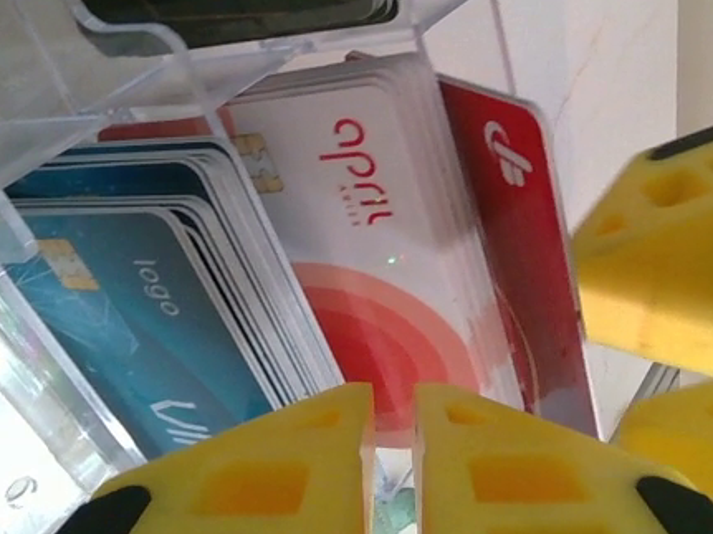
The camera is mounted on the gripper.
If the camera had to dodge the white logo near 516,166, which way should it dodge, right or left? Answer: left
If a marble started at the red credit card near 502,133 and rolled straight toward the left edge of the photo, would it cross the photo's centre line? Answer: yes
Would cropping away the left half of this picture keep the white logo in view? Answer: yes
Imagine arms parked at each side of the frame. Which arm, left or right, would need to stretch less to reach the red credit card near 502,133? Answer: right
